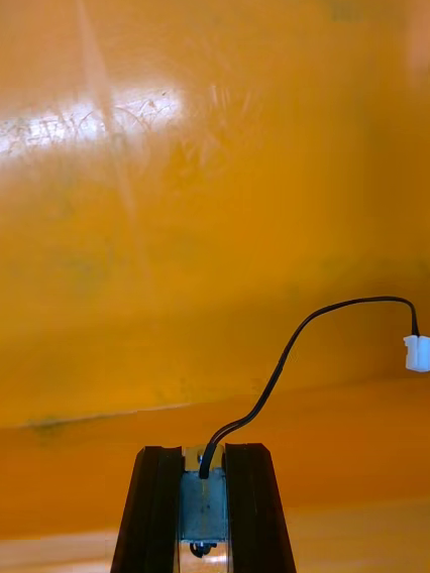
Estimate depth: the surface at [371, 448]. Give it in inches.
It's about 6.6in away.
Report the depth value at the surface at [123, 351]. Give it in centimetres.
Roughly 20.2cm.
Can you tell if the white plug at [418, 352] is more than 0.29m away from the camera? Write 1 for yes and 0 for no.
0
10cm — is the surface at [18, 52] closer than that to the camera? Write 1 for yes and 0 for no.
0
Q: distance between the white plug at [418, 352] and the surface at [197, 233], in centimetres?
It comes to 12.4cm.
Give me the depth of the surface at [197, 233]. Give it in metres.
I'd say 0.179m.
